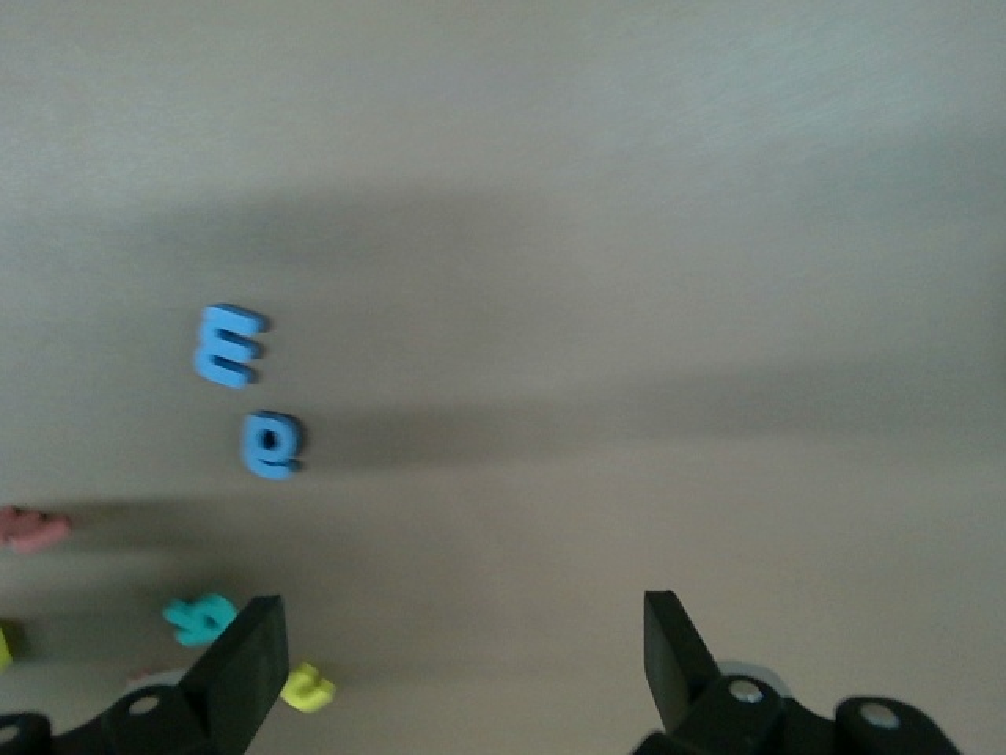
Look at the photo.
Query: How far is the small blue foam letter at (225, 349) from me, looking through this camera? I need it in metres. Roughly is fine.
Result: Roughly 0.28 m
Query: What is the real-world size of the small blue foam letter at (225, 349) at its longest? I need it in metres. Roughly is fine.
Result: Roughly 0.04 m
